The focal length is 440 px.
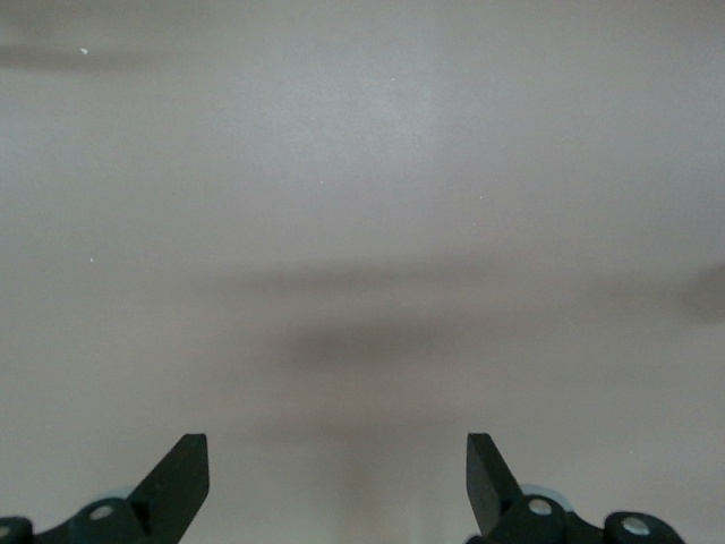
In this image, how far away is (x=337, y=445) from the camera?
2.034ft

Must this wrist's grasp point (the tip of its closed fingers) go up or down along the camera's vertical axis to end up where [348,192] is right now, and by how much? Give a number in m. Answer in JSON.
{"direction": "up", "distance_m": 0.165}

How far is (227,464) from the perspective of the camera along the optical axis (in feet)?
2.047

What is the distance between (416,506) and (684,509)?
401 millimetres

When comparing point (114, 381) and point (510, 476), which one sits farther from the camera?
point (114, 381)

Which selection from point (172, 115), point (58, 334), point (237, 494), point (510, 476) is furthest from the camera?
point (237, 494)

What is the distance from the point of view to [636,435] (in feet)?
2.033

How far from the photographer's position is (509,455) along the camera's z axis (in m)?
0.624

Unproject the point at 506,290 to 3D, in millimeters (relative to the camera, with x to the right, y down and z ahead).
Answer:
(182, 18, 566)

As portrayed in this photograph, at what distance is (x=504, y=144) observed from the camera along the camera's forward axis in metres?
0.522

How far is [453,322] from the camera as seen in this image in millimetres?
576

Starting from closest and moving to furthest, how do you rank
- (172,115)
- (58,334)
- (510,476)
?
(510,476) < (172,115) < (58,334)

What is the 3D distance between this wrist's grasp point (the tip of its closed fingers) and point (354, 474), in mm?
518

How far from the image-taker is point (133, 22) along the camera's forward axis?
1.592ft

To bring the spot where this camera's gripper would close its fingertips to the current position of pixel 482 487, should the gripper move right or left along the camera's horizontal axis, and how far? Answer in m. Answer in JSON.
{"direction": "right", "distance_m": 0.045}

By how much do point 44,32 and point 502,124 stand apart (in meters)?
0.529

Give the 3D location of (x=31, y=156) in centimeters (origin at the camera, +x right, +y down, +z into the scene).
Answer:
(-40.1, -14.4, 52.1)

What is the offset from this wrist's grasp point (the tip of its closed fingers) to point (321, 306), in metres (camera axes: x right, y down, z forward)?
(-0.048, -0.024, 0.405)

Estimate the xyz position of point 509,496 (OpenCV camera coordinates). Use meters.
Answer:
(0.037, 0.058, 0.114)

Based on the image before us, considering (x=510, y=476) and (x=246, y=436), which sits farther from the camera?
(x=246, y=436)

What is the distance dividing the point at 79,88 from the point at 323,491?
0.609 metres

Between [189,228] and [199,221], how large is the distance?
0.016 meters

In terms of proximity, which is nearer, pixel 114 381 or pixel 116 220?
pixel 116 220

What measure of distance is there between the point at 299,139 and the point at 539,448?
531 millimetres

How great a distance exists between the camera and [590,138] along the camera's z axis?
521 mm

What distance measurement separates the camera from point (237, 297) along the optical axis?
22.25 inches

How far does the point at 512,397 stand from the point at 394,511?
0.246 metres
